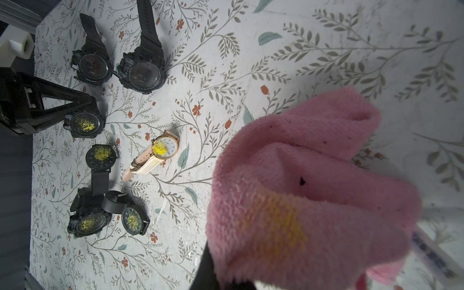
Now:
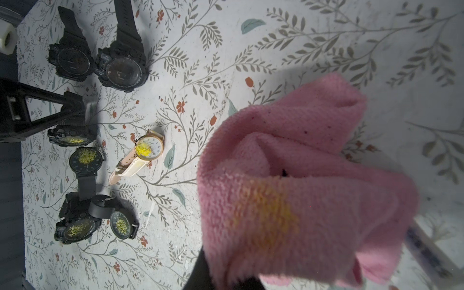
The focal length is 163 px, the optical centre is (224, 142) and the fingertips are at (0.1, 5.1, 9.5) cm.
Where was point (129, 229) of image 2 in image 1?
[141, 225]
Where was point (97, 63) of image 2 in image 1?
[122, 66]
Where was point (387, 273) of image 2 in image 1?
[393, 274]
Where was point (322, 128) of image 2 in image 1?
[342, 139]
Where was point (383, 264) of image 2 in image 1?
[389, 266]
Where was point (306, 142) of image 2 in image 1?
[322, 150]
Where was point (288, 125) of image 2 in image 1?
[309, 135]
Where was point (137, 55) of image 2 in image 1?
[158, 60]
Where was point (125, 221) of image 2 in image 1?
[136, 217]
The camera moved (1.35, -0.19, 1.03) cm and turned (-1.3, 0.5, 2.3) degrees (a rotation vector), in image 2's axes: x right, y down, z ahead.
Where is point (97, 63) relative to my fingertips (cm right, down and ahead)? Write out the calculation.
Match in image 1: (122, 66)
Lens distortion: small
With the camera's turn undone = (122, 66) rotated by (1.3, -0.5, -2.3) degrees = (116, 65)
Disparity in x = 116 - 97 = 19 px
Pixels from centre = 116 - 224 = -108 px
Depth = (focal length × move right - pixels from centre × move ahead) / disparity = (163 × 1.35 - (-108) × 1.03) / 19 = (220.05 - (-111.24)) / 19 = 331.29 / 19 = 17.4 cm
Right of the camera ≈ -13.6 cm
Down from the camera ≈ -7.9 cm
From the fingertips = (right, down, depth) - fingertips = (-13.6, -7.9, 17.4) - (0.1, 5.1, 9.5) = (-13.7, -13.0, 7.9) cm
Between the fingers? no
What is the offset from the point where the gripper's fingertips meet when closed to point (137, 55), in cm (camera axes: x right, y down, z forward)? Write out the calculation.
Match in image 1: (158, 60)
Lens distortion: small
With the camera's turn undone = (158, 60) rotated by (1.3, -0.5, -2.3) degrees = (152, 58)
Disparity in x = 152 - 137 = 15 px
Pixels from centre = 152 - 224 = -72 px
Depth = (focal length × move right - pixels from centre × move ahead) / disparity = (163 × 1.35 - (-72) × 1.03) / 15 = (220.05 - (-74.16)) / 15 = 294.21 / 15 = 19.6 cm
Right of the camera ≈ -10.5 cm
Down from the camera ≈ -9.7 cm
From the fingertips = (right, down, depth) - fingertips = (-10.5, -9.7, 19.6) - (0.1, 5.1, 9.5) = (-10.6, -14.8, 10.1) cm
Between the fingers? no
